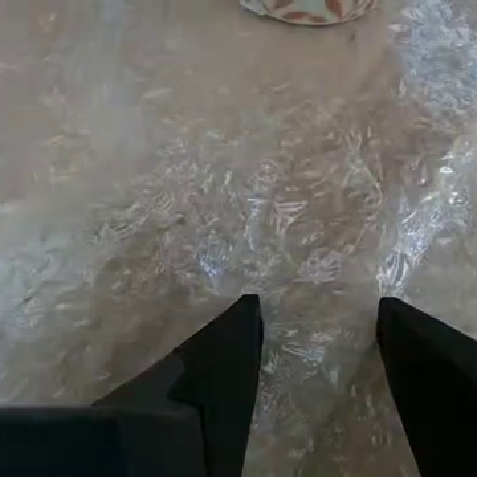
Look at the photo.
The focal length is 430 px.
(1) Which side would I find the bubble wrap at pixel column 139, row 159 on relative to my fingers, left or right?
A: right
B: left
Solution: B
(2) I need the approach-axis distance from the fingertips to the bubble wrap.
A: 23 millimetres
B: 155 millimetres
C: 82 millimetres
D: 43 millimetres
Solution: A
(3) vertical offset of the bubble wrap from the tool axis in the end effector's frame?
A: up 36 millimetres
B: down 36 millimetres
Solution: A
